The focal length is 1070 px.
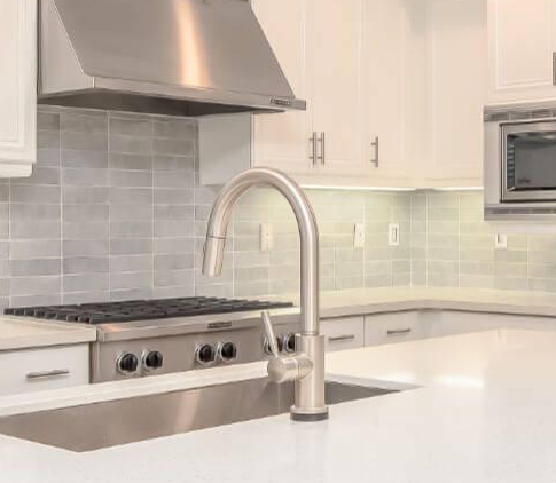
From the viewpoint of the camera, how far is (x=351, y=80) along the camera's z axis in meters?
4.70

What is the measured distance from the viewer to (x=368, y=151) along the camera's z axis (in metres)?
4.79

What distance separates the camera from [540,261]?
4.99m

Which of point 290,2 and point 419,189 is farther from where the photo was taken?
point 419,189

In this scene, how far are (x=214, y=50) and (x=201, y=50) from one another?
0.26 ft

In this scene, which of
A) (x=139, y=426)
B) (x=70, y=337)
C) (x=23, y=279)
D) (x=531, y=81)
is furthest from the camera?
(x=531, y=81)

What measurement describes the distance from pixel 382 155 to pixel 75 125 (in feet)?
5.12

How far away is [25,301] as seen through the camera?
3760mm

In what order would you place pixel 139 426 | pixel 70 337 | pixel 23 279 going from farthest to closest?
pixel 23 279 → pixel 70 337 → pixel 139 426

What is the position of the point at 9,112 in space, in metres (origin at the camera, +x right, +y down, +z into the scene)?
(-0.86, -0.41, 3.37)

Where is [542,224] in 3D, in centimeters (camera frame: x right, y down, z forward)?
(108, -7, 445)

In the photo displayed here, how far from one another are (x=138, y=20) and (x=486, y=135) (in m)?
1.71

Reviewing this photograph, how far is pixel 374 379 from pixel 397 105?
289cm

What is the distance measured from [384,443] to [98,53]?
2.11 metres

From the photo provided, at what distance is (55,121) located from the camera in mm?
3835

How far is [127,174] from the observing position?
13.5 ft

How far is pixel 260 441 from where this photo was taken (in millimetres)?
1628

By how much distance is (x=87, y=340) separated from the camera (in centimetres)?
323

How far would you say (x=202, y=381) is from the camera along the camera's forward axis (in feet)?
7.07

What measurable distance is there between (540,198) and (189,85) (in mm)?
1617

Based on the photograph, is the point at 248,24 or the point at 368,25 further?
the point at 368,25

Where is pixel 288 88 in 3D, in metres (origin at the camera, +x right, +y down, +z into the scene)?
(0.04, -0.58, 4.01)

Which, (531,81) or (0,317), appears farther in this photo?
(531,81)
